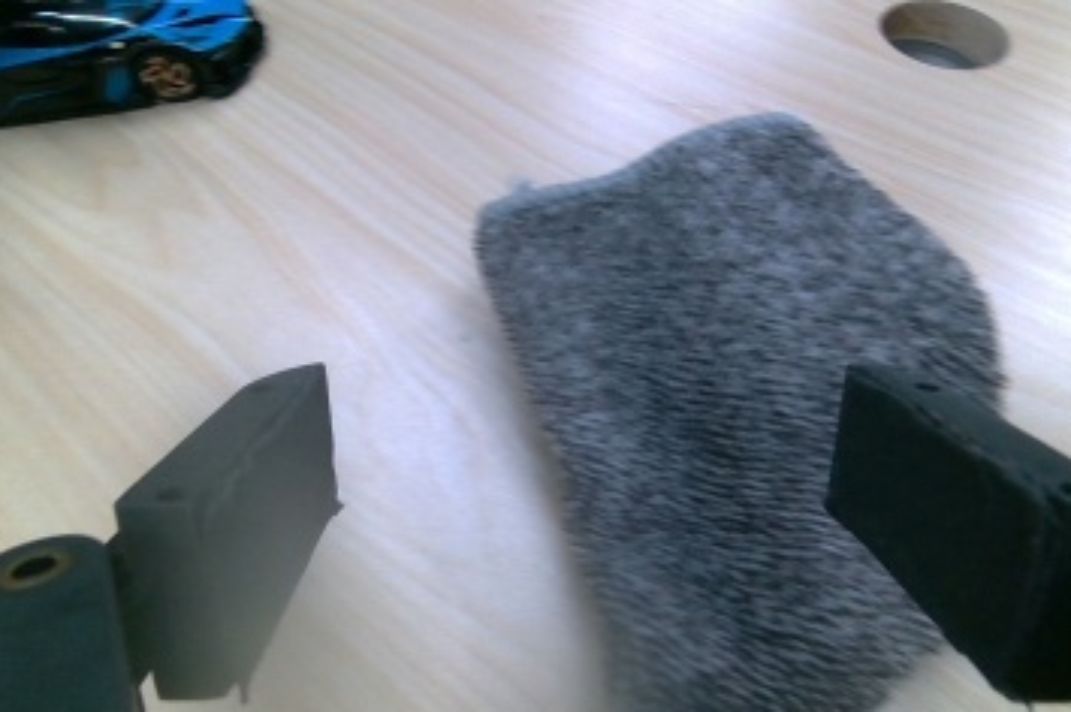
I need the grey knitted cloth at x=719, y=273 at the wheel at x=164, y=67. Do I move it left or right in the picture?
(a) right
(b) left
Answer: b
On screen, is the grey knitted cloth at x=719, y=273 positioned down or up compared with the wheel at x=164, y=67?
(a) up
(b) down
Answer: b
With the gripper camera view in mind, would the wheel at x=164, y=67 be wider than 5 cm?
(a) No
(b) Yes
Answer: a
